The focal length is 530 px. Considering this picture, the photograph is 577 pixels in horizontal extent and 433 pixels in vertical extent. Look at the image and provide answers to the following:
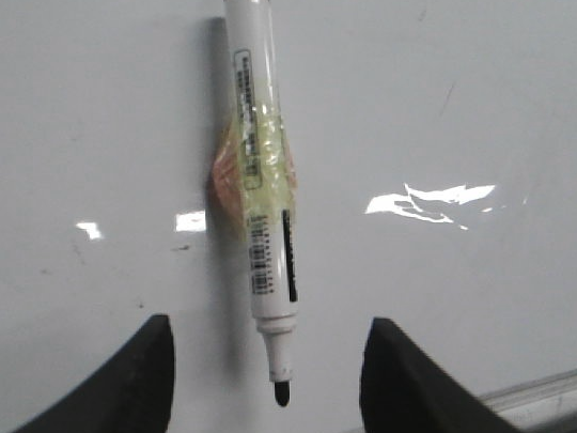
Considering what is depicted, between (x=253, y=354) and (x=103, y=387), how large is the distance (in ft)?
0.37

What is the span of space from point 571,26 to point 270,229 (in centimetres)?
19.9

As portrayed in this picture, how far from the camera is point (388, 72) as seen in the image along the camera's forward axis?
0.22 m

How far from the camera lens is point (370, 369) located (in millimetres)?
109

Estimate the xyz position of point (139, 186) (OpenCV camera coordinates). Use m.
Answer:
(-0.050, -0.010, 0.174)

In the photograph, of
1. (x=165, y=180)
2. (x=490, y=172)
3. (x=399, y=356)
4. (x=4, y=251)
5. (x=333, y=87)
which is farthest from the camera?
(x=490, y=172)

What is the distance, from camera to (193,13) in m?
0.18

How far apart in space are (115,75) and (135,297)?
0.242 ft

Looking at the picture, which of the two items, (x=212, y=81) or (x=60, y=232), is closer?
(x=60, y=232)

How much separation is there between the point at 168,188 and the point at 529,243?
16.8 cm

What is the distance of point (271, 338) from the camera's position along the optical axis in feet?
0.53

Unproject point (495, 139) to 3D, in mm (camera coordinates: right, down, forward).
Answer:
(93, -35, 240)

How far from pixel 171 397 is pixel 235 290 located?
0.08 metres

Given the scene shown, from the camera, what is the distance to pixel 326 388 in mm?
202

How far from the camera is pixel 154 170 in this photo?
0.580ft

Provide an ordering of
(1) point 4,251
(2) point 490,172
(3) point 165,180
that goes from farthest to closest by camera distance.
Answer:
(2) point 490,172
(3) point 165,180
(1) point 4,251

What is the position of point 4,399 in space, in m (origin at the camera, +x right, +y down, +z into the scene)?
(-0.084, 0.054, 0.157)

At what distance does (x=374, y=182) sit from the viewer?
0.21m

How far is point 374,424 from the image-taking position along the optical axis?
0.349ft

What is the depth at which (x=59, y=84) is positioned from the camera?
0.542 ft

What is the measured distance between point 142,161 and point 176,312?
0.05 meters

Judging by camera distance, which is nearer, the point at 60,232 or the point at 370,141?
the point at 60,232

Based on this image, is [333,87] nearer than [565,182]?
Yes
